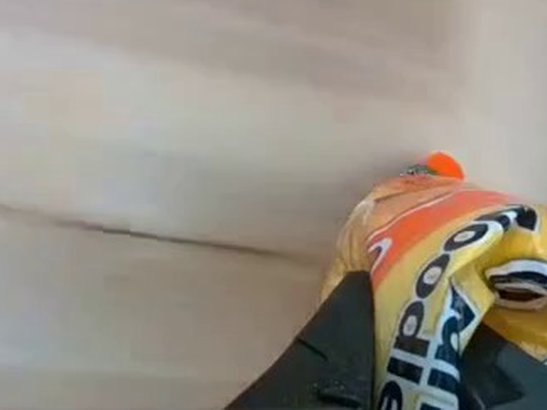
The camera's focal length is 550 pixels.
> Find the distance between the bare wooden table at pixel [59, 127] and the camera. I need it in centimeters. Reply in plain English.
Approximately 15.8 cm.
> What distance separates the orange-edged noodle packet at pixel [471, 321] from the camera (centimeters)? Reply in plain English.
Its depth is about 7.2 cm.
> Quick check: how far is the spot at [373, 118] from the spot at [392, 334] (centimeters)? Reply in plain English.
It comes to 10.3 cm.
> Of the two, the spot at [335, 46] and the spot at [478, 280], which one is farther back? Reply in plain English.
I'd go with the spot at [335, 46].
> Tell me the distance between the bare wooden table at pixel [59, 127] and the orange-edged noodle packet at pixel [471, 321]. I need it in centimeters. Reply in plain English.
About 12.5 cm.
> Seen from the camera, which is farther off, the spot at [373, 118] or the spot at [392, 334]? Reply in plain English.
The spot at [373, 118] is further.
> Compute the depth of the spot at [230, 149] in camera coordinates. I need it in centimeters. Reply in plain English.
Approximately 16.4 cm.
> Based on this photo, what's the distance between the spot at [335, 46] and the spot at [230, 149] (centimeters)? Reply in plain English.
Looks like 4.4 cm.
